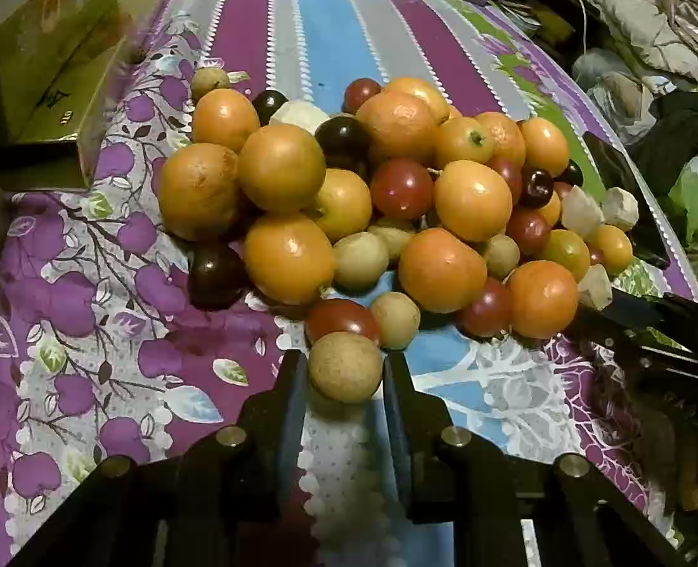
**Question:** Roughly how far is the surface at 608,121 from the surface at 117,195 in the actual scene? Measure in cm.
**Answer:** 141.8 centimetres

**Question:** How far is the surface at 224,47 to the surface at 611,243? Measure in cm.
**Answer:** 31.3 centimetres

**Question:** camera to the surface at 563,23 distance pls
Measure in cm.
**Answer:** 103.1 centimetres

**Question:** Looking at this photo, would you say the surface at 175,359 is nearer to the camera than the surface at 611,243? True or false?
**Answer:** true

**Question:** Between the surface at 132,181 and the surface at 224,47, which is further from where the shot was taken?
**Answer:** the surface at 224,47

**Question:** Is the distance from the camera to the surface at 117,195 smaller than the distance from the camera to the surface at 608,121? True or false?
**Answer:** true

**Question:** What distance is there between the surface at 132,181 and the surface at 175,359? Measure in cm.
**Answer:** 8.0 centimetres

